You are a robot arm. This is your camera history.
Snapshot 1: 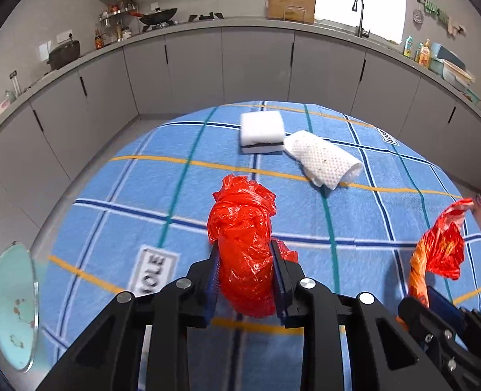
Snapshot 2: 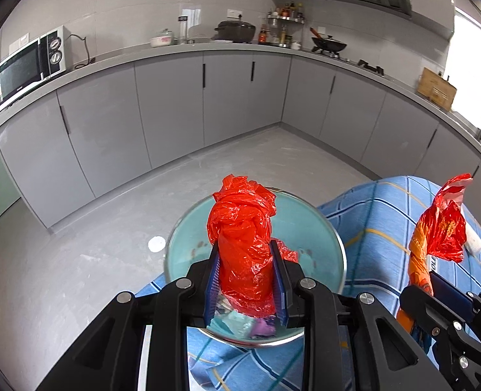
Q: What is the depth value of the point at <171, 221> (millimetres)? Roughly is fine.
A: 982
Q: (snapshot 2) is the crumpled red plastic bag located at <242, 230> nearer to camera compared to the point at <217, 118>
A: Yes
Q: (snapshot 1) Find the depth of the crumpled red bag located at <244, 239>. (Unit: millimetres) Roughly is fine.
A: 103
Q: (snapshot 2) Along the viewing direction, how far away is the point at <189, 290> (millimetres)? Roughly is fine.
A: 73
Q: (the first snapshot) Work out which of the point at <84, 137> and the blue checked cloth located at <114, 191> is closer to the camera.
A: blue checked cloth located at <114, 191>
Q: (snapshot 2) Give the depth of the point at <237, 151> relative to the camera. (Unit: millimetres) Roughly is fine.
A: 1478
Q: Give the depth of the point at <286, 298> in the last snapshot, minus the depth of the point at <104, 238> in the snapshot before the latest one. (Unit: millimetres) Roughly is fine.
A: -90
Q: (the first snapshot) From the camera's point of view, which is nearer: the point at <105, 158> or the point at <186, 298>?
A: point at <186, 298>
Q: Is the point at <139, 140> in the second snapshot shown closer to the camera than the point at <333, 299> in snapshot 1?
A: No
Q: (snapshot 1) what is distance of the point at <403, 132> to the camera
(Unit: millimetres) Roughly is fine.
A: 1011
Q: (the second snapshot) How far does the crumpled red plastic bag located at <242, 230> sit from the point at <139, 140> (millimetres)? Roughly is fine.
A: 1060
